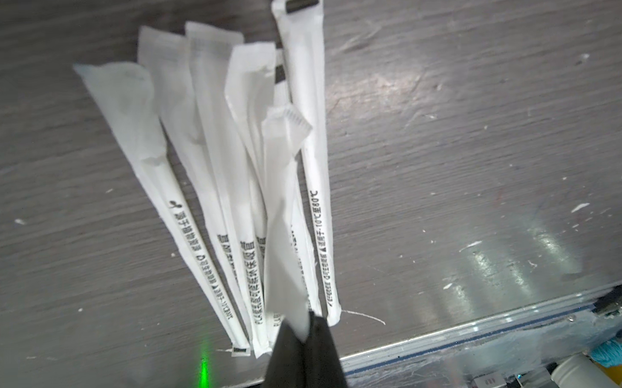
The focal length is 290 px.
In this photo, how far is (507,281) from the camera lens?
27.0 cm

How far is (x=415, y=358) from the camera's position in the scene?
381mm

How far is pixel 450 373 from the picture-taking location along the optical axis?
0.539 metres

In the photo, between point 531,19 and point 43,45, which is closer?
point 43,45

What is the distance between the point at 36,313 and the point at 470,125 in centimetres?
22.5

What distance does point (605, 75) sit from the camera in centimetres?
11.7

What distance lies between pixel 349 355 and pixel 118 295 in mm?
261

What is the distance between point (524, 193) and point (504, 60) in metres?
0.096

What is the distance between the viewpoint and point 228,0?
0.222 feet

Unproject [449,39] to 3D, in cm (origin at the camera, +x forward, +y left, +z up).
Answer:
(9.0, -4.4, 4.6)

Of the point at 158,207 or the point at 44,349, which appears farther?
the point at 44,349

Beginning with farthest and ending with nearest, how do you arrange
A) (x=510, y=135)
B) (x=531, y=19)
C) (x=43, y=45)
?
(x=510, y=135)
(x=531, y=19)
(x=43, y=45)

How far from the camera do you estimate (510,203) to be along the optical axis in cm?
17.3

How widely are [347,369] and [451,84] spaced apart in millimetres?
355

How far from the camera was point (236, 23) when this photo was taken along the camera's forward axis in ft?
0.235

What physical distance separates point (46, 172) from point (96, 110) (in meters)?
0.031

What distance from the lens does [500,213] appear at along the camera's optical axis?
7.03 inches

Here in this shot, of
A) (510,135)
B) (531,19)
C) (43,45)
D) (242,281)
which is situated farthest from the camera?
(242,281)

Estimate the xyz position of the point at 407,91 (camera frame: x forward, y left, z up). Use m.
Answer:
(0.101, -0.034, 0.034)

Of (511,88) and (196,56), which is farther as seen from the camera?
(511,88)

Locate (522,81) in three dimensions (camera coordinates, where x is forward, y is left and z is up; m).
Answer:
(0.110, -0.080, 0.040)

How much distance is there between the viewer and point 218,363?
257mm

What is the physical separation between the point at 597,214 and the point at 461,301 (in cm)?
12.3
